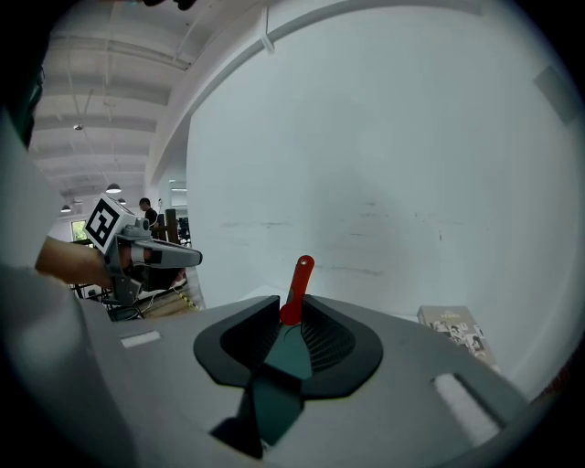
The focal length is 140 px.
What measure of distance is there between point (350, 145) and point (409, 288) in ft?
1.508

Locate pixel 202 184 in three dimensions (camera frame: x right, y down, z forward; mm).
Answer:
(-641, -326, 845)

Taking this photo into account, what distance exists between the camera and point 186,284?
2.137 metres

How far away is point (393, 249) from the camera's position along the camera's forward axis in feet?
1.109

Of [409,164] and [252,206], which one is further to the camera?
[252,206]

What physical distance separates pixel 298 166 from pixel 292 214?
17.0cm

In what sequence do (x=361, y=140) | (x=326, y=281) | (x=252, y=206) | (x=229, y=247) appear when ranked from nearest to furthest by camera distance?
(x=361, y=140) → (x=326, y=281) → (x=252, y=206) → (x=229, y=247)

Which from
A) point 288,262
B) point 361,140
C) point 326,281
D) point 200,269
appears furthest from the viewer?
point 200,269

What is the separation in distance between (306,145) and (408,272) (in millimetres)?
510

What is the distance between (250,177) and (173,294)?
2.574 meters

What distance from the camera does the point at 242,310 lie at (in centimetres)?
7.4

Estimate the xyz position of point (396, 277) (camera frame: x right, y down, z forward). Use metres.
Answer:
(0.302, 0.138, 0.340)

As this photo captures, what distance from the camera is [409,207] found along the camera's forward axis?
0.302 metres

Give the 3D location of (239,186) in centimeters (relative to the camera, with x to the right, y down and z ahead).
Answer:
(-26.5, -21.6, 62.9)

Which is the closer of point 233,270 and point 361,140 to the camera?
point 361,140

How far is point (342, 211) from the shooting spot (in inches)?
15.84

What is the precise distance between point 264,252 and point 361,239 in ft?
1.306

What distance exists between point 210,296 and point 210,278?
233mm

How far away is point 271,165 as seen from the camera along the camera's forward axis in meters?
0.512

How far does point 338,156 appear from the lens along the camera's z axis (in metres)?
0.381

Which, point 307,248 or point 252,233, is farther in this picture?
point 252,233

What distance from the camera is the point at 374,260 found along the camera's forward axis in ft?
1.215

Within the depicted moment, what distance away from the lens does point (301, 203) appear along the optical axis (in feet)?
1.545
